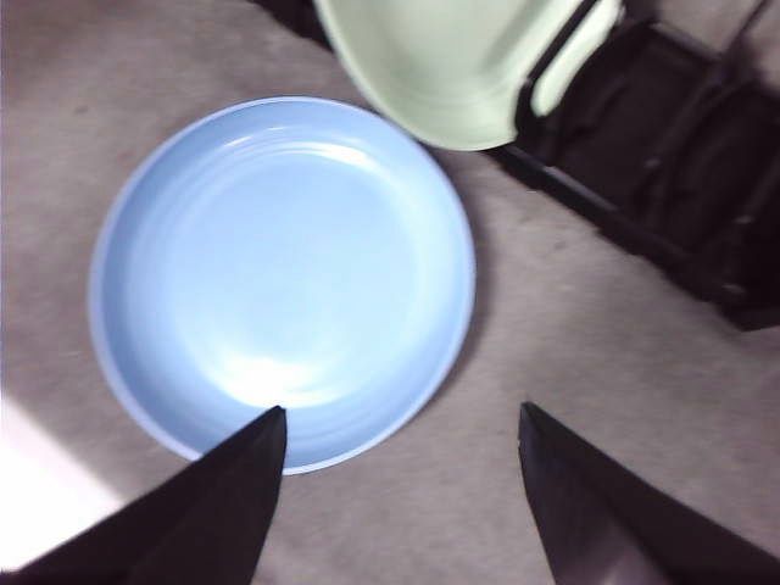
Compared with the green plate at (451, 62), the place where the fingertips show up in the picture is lower.
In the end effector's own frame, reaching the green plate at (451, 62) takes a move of 3 centimetres to the right, 8 centimetres up and 20 centimetres forward.
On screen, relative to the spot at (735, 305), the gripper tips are lower.
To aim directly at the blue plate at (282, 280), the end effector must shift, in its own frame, down.
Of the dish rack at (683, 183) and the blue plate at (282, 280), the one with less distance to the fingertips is the blue plate.
